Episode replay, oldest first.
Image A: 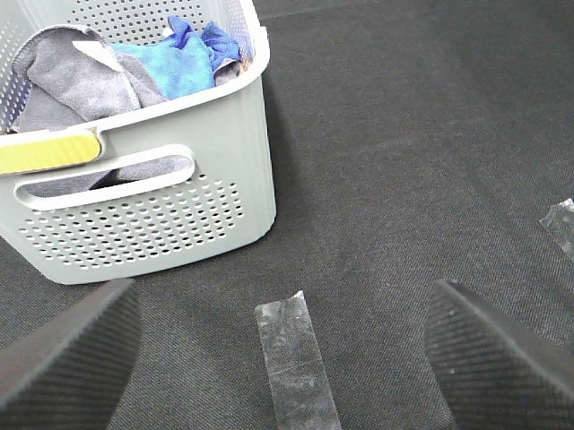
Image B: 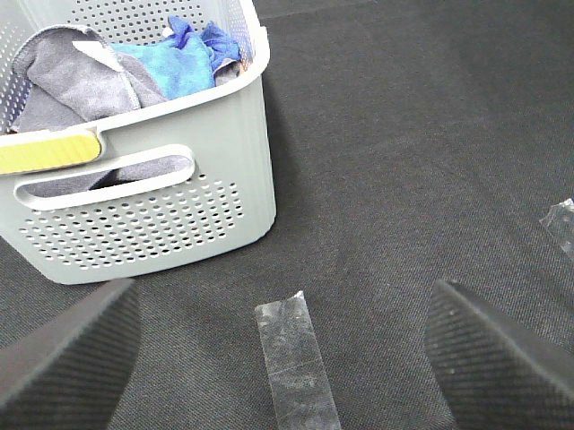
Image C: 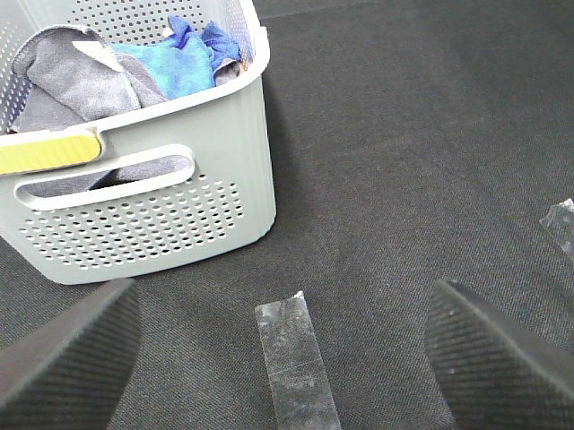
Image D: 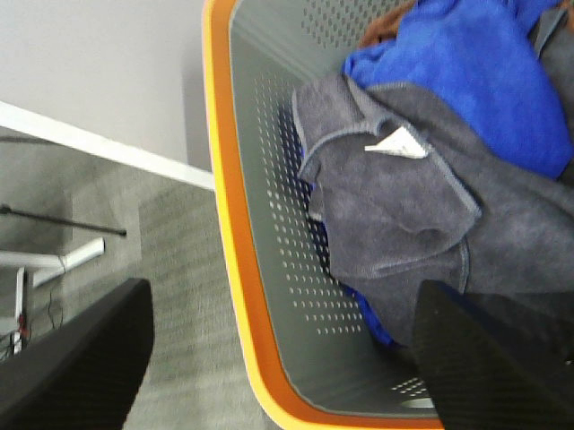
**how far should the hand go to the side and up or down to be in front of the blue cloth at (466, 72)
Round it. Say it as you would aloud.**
Six inches right and two inches up

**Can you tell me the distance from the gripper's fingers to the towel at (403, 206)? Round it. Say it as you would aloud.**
Eight inches

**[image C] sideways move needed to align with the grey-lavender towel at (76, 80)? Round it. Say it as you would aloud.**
Seven inches left

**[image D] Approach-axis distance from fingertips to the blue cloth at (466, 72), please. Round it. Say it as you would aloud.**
Ten inches

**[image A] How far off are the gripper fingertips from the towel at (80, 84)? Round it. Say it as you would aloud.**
Fifteen inches

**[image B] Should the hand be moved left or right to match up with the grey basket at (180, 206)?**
Left

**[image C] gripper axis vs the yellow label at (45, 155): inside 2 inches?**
No

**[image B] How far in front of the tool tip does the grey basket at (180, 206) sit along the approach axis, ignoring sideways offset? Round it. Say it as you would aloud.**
Nine inches

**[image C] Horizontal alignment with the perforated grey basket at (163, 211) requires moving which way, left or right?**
Left

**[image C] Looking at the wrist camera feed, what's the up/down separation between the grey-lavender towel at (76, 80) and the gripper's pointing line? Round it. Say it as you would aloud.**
One inch up

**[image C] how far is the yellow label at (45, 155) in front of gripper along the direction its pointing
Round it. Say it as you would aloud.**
Six inches

